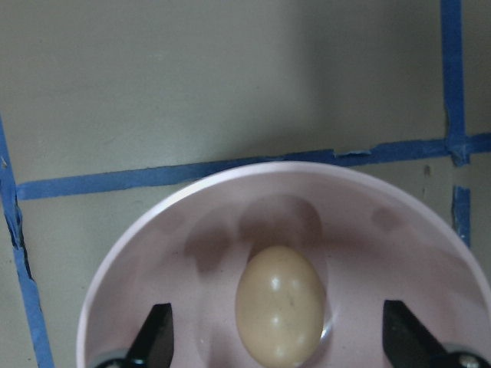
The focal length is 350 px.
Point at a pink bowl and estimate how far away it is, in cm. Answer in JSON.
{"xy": [376, 244], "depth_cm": 16.3}
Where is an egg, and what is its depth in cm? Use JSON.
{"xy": [280, 298], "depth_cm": 15.9}
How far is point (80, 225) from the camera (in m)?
0.192
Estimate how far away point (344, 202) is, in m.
0.155
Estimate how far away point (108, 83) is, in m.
0.179
